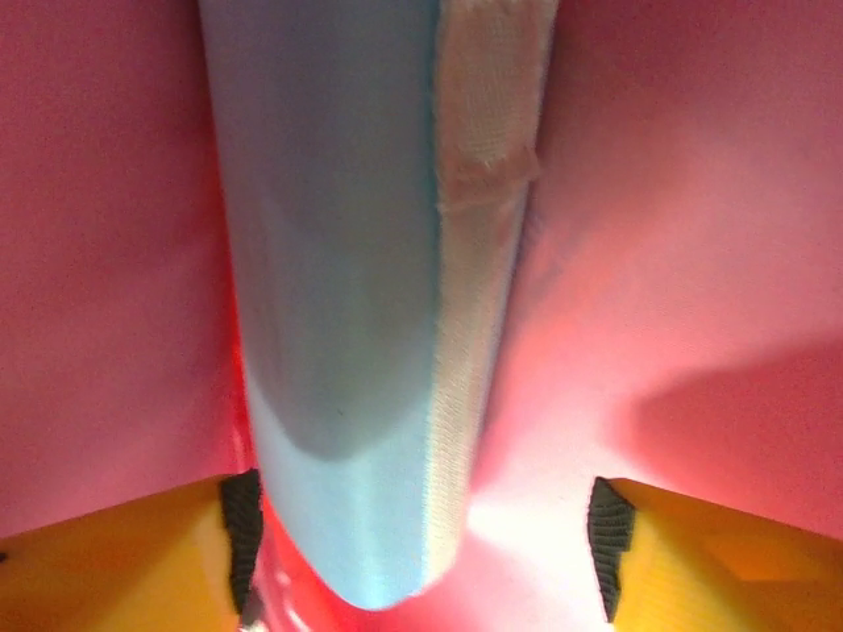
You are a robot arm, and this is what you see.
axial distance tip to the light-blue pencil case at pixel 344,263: 10 millimetres.
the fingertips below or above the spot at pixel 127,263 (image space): Below.
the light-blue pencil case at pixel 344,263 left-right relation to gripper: Left.
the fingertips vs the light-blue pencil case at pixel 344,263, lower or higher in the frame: Lower.
